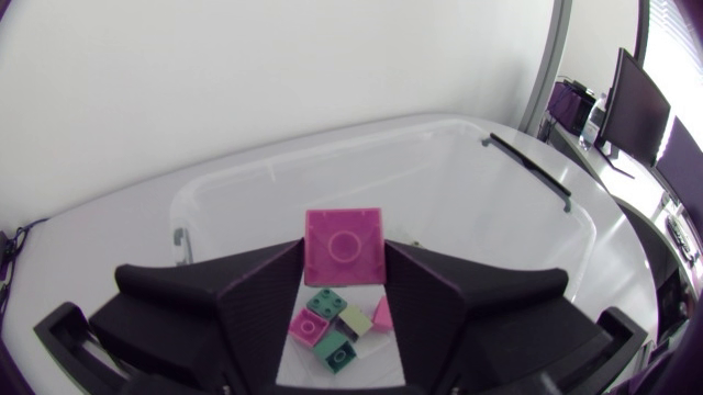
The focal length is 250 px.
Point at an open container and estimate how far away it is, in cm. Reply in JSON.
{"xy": [254, 182], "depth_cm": 15.7}
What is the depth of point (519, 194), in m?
0.199
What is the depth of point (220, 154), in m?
0.463
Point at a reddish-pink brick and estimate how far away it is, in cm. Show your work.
Pixel: (344, 243)
Edges: (342, 208), (344, 285)
Size in the image = sqrt((344 - 342)^2 + (285 - 208)^2) = 77 px
Physical size: about 3.1 cm
Distance = focal length * physical size / size in the image = 250 * 3.1 / 77 = 10.1 cm
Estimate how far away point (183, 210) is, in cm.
12.5
